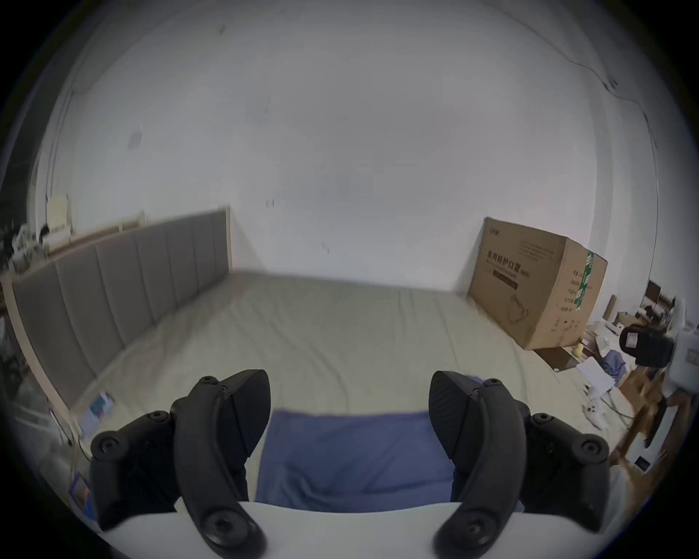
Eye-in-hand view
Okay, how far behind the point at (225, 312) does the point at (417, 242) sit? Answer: 0.406 m
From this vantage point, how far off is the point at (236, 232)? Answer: 1.098 m
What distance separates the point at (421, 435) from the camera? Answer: 0.348 m
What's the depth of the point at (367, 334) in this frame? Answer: 0.703 m
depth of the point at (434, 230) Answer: 1.095 m
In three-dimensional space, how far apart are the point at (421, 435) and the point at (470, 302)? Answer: 0.919 m
